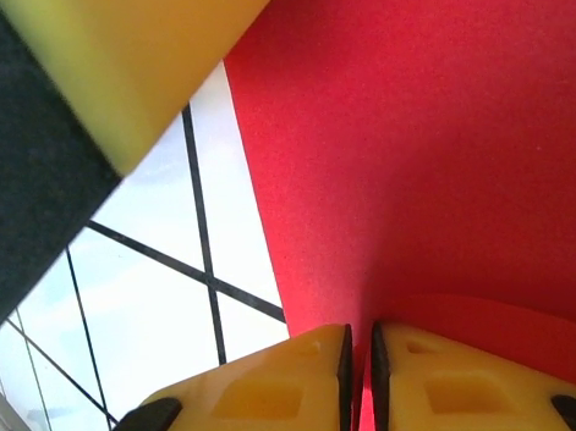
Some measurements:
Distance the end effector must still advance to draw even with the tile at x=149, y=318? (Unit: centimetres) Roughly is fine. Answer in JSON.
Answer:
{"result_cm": 5}
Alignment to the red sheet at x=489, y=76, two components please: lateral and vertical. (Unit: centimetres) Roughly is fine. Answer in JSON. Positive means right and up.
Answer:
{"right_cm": 2, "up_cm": 5}
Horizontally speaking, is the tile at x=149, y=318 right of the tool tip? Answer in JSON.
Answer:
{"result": false}
